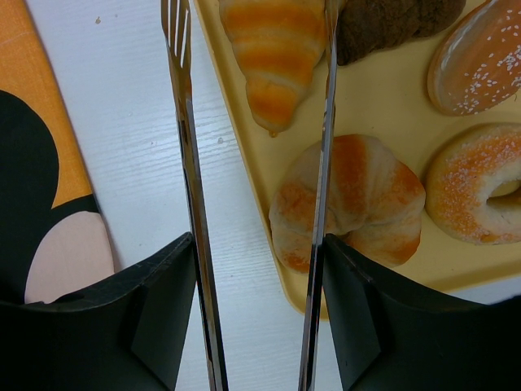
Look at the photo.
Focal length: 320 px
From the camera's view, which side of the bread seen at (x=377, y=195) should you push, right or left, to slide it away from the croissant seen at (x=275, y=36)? left
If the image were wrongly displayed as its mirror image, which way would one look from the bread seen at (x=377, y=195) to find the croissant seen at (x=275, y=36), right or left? right
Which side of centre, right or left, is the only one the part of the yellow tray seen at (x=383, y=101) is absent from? left
